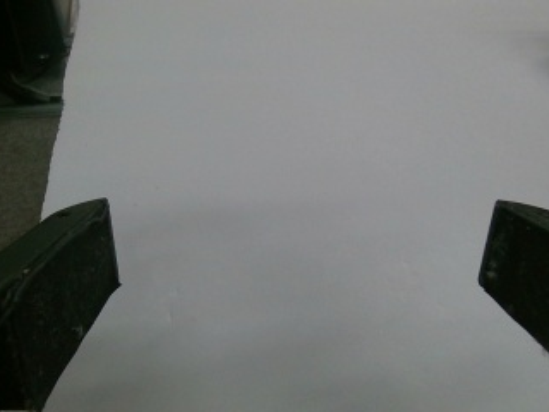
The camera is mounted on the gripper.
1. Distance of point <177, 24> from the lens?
261 millimetres
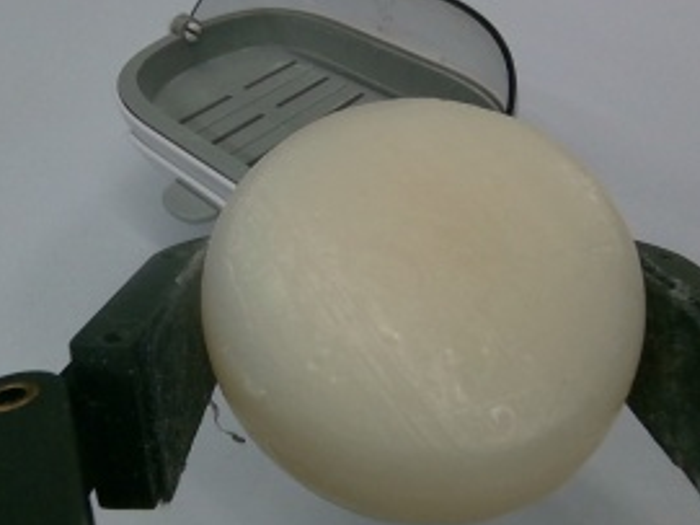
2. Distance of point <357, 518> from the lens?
152 millimetres
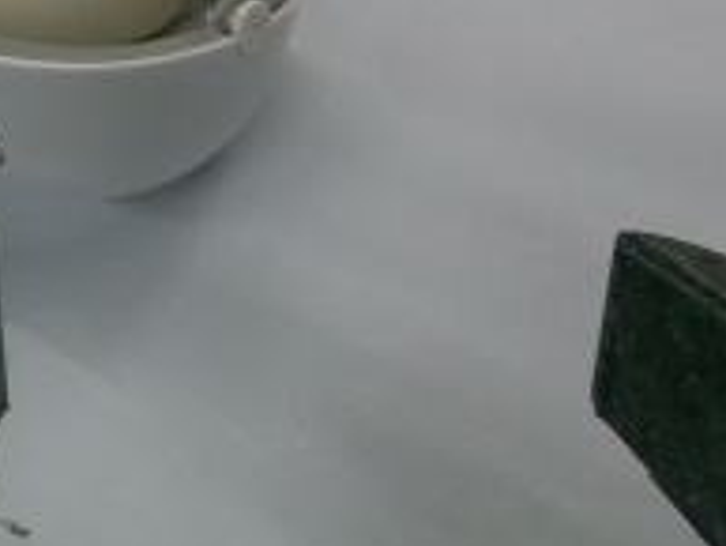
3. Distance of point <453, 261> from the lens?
170 millimetres
